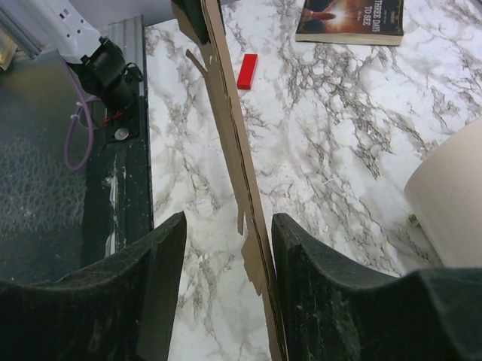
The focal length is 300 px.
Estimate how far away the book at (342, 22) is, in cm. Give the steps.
Actual size ≈ 20.7 cm
Edges: (299, 22), (401, 22)
Apparent size = 401 − 299 = 102 px
Depth = focal length × actual size ÷ apparent size = 300 × 20.7 ÷ 102 = 60.9 cm
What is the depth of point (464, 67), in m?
0.54
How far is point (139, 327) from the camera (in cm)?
7.9
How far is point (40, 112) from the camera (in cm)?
67.3
